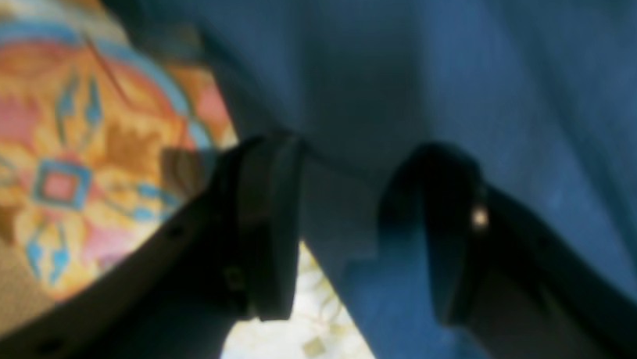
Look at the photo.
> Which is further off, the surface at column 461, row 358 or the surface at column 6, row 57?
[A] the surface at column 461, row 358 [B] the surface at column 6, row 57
A
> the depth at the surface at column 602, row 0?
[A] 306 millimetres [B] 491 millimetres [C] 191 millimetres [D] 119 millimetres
D
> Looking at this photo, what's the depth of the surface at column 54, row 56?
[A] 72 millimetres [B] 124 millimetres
B
